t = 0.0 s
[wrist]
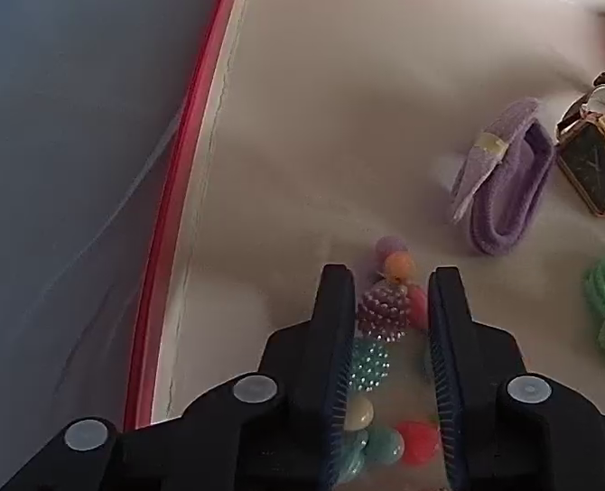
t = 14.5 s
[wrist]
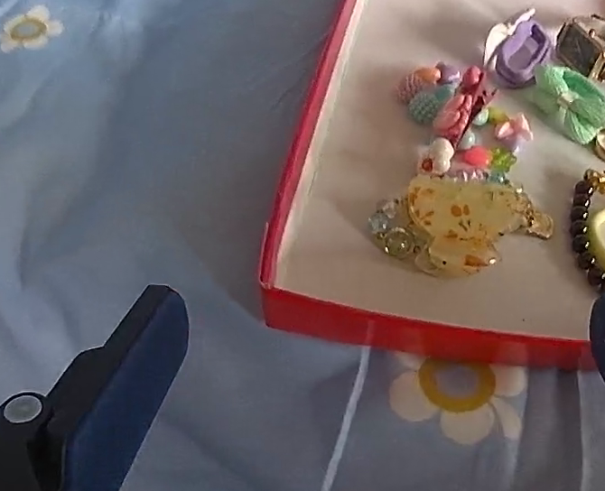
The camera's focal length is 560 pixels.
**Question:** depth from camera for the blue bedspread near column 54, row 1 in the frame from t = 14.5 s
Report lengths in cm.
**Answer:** approximately 32.9 cm

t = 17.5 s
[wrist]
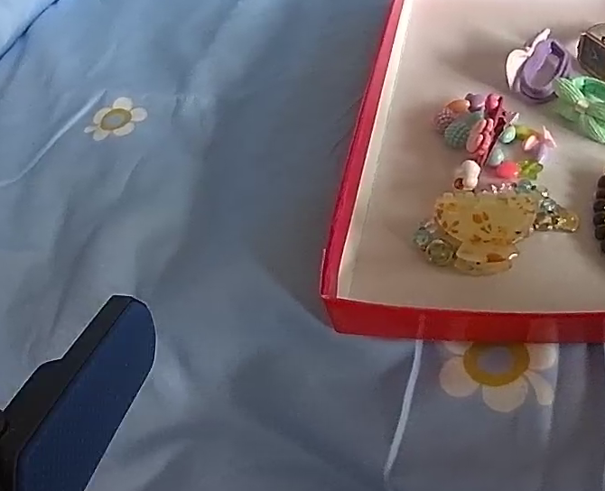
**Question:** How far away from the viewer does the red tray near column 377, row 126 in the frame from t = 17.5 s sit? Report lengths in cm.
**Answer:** approximately 29.3 cm

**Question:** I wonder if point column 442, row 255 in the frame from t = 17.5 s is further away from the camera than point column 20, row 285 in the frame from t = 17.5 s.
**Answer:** no

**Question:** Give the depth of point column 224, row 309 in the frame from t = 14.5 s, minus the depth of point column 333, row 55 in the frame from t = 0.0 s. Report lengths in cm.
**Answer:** 3.5 cm

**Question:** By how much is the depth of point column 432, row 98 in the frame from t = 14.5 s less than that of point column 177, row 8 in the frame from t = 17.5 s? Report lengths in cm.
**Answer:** 25.6 cm

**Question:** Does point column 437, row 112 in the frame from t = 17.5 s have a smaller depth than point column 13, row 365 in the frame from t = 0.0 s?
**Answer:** no

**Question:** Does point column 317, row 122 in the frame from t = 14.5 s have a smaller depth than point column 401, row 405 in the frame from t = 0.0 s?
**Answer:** no

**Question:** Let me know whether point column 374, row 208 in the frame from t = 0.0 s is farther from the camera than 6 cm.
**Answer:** yes

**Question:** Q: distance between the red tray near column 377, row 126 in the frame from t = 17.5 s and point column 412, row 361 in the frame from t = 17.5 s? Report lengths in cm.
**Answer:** approximately 13.3 cm

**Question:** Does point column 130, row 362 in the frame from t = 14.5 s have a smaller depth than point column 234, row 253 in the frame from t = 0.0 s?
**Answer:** yes

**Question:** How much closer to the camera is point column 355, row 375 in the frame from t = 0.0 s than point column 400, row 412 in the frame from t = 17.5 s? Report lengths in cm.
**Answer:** 7.9 cm

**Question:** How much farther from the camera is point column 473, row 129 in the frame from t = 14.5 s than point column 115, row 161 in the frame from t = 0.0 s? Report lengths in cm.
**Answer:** 7.8 cm

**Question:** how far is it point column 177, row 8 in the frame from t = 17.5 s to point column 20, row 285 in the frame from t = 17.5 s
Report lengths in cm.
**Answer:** approximately 31.1 cm

